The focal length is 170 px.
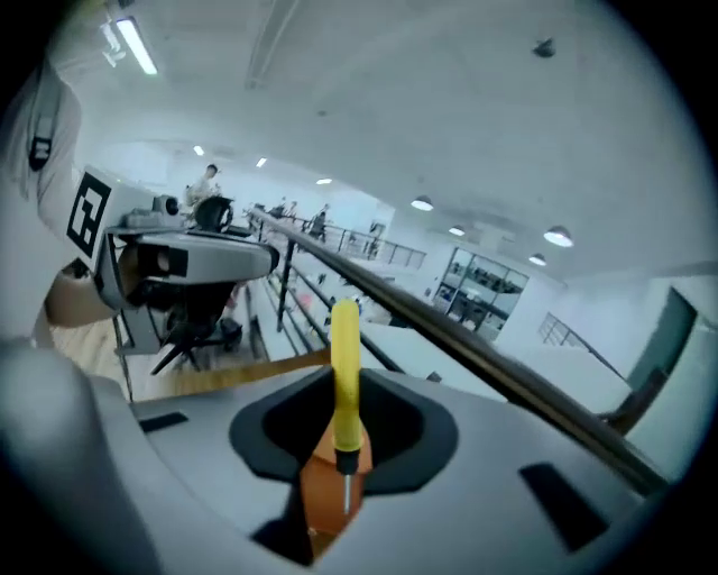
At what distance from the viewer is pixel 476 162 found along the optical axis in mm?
2403

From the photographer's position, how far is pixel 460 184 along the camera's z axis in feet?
10.76

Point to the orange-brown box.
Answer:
(323, 499)

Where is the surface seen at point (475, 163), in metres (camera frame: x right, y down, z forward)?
(2.354, -2.415, 2.448)

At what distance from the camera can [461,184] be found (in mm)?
3272

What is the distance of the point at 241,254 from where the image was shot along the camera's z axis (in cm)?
10.2

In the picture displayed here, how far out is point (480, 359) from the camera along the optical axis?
0.884ft

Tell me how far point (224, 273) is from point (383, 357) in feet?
1.69

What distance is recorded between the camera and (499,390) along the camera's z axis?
23.8 cm

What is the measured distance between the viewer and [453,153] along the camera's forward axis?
7.999 ft

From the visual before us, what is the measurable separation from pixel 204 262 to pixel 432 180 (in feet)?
15.58

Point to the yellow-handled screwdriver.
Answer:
(346, 371)

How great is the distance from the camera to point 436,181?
3505 millimetres

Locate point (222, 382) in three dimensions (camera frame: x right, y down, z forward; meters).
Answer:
(-0.323, 0.234, 0.317)

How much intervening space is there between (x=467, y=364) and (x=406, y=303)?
0.19m
